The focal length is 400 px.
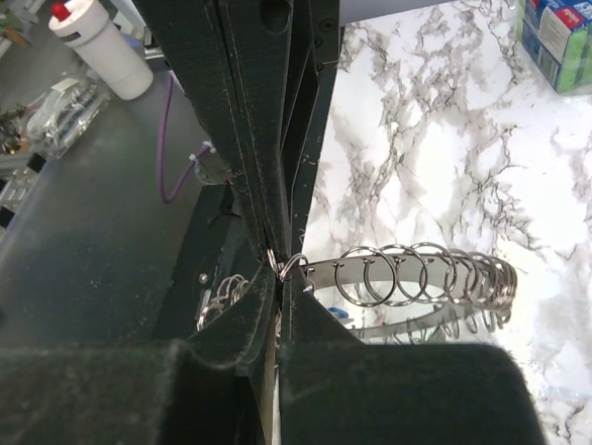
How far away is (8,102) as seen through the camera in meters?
2.015

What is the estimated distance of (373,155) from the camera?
0.471 meters

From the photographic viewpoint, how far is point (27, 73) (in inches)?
84.18

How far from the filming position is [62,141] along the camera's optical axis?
0.702 m

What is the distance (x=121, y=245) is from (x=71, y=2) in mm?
421

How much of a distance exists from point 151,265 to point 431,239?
0.341 meters

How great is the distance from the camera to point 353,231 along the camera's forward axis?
42.8cm

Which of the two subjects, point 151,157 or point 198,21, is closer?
point 198,21

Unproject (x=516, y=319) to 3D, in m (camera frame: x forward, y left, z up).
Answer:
(0.328, -0.185, -0.081)

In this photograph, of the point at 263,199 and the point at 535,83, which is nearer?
the point at 263,199

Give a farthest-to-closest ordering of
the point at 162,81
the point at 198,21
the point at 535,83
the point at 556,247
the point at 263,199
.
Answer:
the point at 162,81
the point at 535,83
the point at 556,247
the point at 263,199
the point at 198,21

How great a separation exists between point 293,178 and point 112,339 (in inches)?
16.24

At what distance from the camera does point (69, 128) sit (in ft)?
2.324

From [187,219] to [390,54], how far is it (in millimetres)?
361

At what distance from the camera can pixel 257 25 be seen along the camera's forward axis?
10.3cm

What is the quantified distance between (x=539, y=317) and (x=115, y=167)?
61.3 centimetres

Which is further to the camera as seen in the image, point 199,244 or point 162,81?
point 162,81

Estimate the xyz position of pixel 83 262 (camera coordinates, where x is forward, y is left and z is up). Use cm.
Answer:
(55.6, 29.9, -5.6)

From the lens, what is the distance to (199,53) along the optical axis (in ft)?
0.348

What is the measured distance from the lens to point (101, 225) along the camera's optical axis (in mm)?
583

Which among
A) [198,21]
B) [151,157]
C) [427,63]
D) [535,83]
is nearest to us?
[198,21]

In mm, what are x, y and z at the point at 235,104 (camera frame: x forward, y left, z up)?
(114, 17, 34)

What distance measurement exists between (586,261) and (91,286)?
21.88 inches
